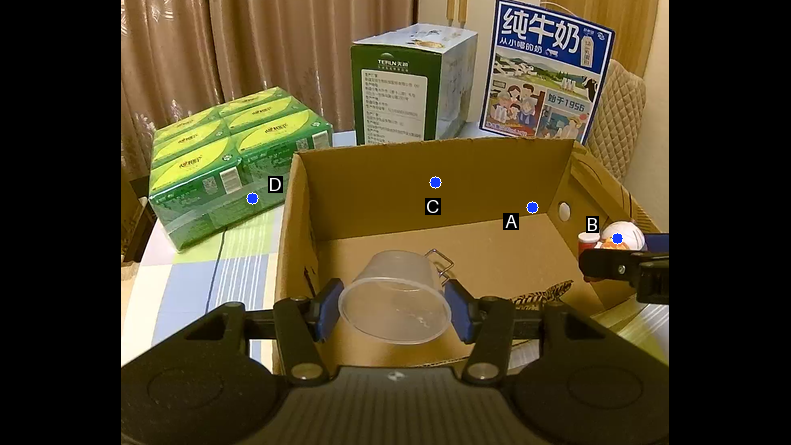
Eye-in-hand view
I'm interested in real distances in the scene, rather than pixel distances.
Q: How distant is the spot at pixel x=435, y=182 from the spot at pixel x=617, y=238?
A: It's about 20 cm.
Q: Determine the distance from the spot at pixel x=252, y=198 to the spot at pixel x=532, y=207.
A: The distance is about 38 cm.
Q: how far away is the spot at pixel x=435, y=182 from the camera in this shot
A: That's 33 cm.
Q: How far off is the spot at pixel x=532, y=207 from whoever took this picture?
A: About 39 cm.
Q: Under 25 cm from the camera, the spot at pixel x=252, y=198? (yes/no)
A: No.
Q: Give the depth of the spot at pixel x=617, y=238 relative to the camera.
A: It's 17 cm away.
